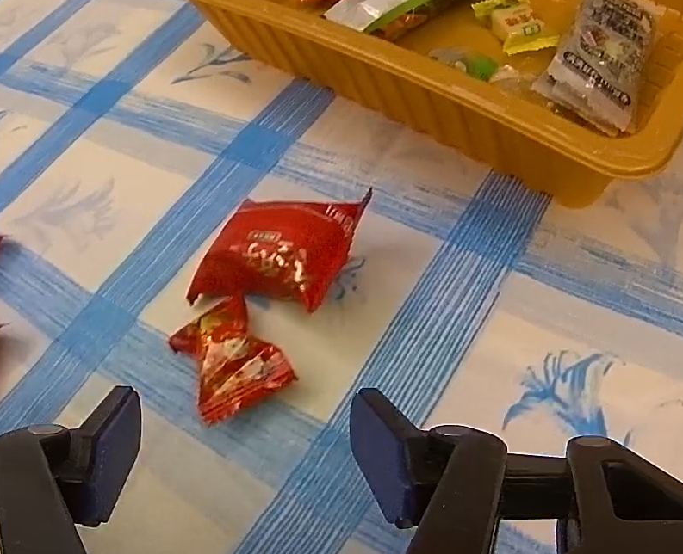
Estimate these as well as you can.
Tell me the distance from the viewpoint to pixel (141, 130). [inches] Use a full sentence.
In camera coordinates, pixel (141, 130) has a depth of 12.5 in.
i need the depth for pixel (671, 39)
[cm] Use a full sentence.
Measured from the camera, pixel (671, 39) is 29.2 cm away.
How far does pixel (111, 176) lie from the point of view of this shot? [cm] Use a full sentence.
In camera coordinates, pixel (111, 176) has a depth of 30.1 cm.
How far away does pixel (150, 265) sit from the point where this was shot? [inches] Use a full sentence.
The estimated depth of pixel (150, 265) from the camera is 10.4 in.
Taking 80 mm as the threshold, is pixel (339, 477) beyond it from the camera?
yes
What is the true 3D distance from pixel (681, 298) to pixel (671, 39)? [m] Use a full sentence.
distance from pixel (681, 298) to pixel (671, 39) is roughly 0.158 m
